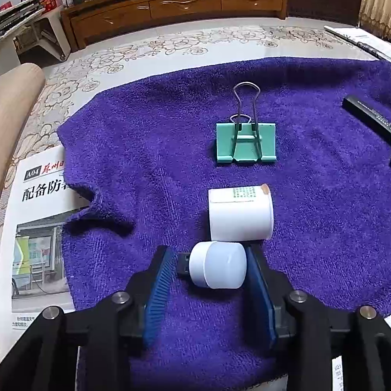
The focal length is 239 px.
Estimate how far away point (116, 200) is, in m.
0.121
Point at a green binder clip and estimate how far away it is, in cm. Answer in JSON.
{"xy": [245, 144], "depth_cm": 15.8}
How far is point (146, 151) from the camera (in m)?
0.165
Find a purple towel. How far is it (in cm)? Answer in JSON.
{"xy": [309, 175], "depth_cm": 15.6}
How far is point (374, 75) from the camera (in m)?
0.211
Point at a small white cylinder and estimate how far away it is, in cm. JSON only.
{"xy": [218, 270], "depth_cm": 10.4}
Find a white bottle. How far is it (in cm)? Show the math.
Location: (239, 214)
Endpoints: (209, 217), (273, 211)
Size in the image = sqrt((273 - 209)**2 + (217 - 211)**2) = 64 px
Actual size ~ 3.1 cm
Distance from the camera = focal length * actual size / size in the image = 239 * 3.1 / 64 = 11.6 cm
